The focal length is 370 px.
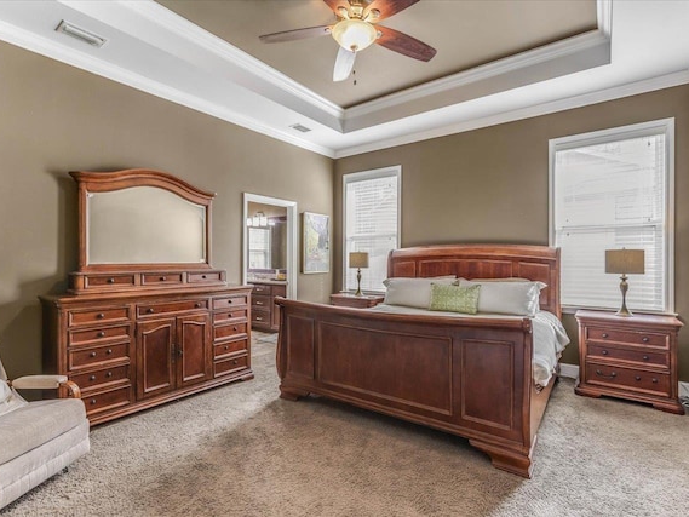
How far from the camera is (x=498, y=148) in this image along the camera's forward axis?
4634 millimetres

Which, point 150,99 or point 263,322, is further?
point 263,322

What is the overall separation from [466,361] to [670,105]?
11.1ft

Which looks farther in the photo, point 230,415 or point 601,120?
point 601,120

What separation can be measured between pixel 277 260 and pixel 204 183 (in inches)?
147

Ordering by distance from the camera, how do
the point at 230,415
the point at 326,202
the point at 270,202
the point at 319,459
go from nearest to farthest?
the point at 319,459, the point at 230,415, the point at 270,202, the point at 326,202

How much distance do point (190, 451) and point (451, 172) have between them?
4302mm

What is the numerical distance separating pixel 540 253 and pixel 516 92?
5.78 feet

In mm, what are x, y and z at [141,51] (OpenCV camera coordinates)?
(-1745, -1773, 3118)

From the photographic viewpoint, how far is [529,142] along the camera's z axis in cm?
443

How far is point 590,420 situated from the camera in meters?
3.07

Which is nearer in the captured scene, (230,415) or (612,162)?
(230,415)

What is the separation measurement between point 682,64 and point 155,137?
5.03 m

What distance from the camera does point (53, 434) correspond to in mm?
2078

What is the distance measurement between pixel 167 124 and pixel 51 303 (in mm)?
2107

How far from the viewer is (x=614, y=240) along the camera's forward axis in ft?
13.1

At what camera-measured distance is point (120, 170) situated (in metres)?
3.46

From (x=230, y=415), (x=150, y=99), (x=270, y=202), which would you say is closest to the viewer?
(x=230, y=415)

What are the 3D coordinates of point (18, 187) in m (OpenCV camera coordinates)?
(-2.57, -0.56, 2.84)

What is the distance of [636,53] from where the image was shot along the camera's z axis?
3260 mm

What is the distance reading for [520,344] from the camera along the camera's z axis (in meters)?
2.31

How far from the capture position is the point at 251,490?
82.3 inches

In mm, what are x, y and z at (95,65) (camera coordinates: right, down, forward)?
(-2235, -1723, 3245)
